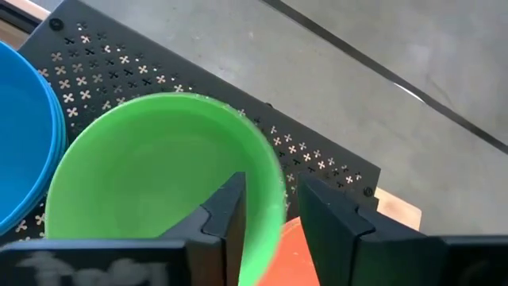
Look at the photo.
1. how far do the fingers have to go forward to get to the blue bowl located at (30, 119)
0.068 m
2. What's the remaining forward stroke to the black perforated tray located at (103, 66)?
0.113 m
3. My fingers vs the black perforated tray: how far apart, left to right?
0.128 m to the left
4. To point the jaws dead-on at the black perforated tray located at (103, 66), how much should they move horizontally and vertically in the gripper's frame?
0.128 m to the left, 0.040 m up
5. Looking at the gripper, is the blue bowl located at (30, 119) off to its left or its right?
left
